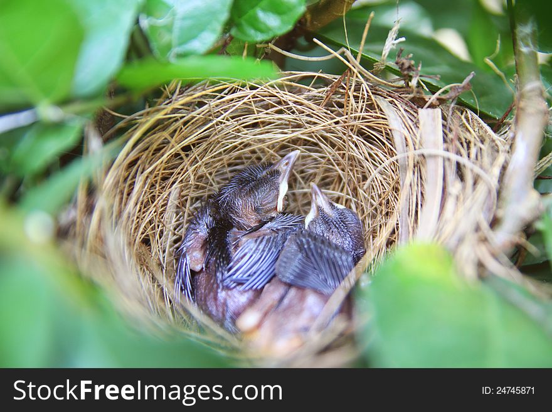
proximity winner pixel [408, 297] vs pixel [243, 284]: Pixel [408, 297].
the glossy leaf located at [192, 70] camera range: 17 cm.
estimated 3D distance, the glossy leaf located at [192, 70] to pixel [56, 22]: 4 cm.
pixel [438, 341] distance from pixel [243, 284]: 11 cm.
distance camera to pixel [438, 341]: 16 cm.
